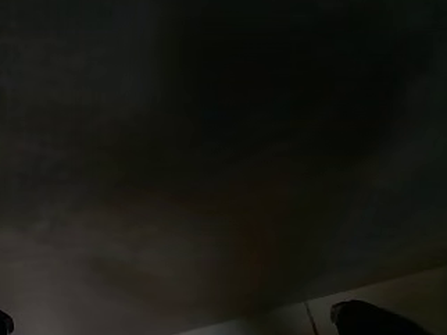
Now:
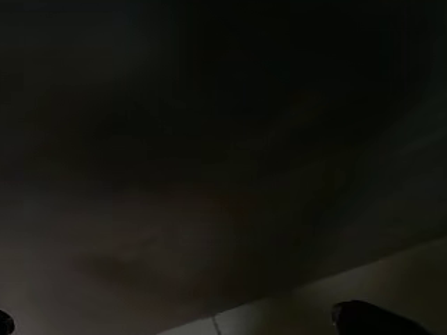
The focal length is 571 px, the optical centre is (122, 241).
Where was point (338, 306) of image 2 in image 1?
on the gripper
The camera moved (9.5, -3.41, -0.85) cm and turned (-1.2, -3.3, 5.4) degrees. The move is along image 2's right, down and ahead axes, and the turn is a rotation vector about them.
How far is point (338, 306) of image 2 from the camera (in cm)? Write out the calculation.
Match in image 1: it moves with the camera, so can't triangulate
Depth by eye: about 11.7 cm
